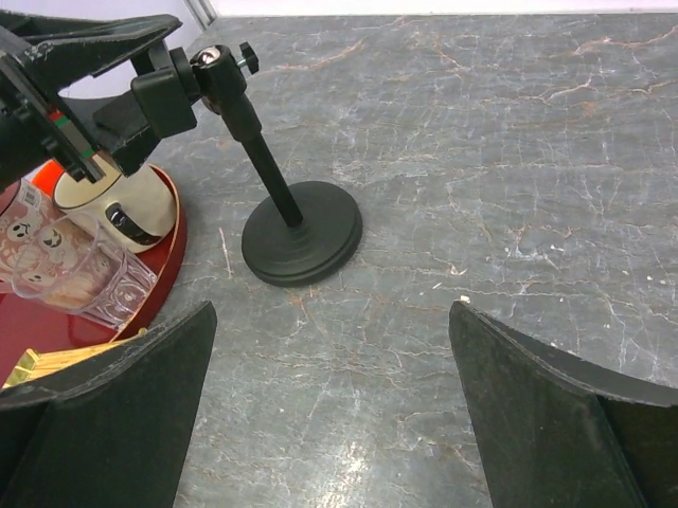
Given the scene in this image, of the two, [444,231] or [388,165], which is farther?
[388,165]

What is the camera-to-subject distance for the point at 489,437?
0.367 ft

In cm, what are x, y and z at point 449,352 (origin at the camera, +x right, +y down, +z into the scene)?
(7.7, 6.8, 28.5)

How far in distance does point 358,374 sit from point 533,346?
210mm

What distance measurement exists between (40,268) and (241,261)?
0.599ft

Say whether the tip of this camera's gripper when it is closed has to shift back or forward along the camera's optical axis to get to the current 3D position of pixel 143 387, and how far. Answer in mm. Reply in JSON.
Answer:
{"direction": "back", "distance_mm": 54}

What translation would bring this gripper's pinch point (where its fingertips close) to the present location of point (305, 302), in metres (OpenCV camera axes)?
(-0.024, 0.019, 0.196)

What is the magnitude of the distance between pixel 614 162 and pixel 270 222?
0.29 m

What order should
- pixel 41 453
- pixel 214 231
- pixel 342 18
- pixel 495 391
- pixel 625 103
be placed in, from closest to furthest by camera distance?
pixel 41 453
pixel 495 391
pixel 625 103
pixel 214 231
pixel 342 18

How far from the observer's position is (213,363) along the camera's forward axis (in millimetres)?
342

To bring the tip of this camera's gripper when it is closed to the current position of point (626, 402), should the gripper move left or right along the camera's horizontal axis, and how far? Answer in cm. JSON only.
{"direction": "right", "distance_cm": 4.5}

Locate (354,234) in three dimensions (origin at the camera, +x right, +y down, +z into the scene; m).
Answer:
(0.015, -0.017, 0.350)

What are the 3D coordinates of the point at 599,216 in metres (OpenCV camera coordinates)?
(0.193, -0.028, 0.303)

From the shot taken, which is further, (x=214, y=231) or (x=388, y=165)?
(x=214, y=231)

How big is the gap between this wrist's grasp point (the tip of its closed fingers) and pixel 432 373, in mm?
159

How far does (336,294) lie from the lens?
1.113ft

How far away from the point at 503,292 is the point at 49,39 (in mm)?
309

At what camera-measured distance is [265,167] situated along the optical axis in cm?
30.7

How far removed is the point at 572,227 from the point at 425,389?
0.534ft

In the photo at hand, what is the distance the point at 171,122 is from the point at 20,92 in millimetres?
71

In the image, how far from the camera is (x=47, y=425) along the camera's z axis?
0.06 metres

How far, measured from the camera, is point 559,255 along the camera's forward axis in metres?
0.30

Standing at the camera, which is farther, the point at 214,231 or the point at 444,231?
the point at 214,231

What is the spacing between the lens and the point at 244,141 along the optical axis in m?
0.28

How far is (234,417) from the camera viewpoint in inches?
12.20

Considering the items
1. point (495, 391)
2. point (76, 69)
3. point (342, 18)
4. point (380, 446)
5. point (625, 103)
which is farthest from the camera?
point (342, 18)

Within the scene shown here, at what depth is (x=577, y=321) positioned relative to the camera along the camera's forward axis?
269 millimetres
